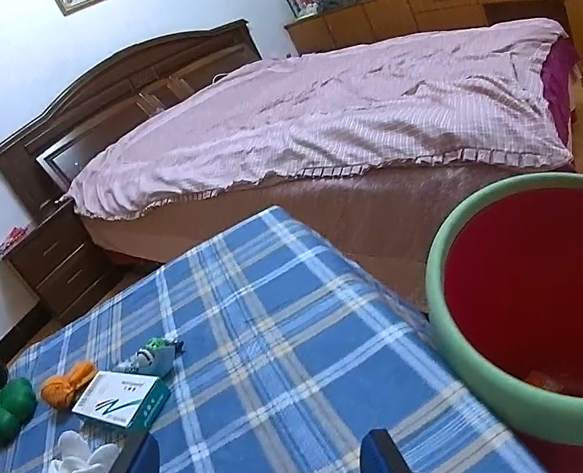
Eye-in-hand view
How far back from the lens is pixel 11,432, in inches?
Looks like 12.9 in.

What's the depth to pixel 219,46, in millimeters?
Maybe 2816 mm.

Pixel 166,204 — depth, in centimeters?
127.6 cm, roughly.

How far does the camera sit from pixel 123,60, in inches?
Depth: 90.2 in.

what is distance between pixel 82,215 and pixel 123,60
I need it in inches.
Around 44.9 in, point to point.

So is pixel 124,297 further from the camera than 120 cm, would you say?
Nope

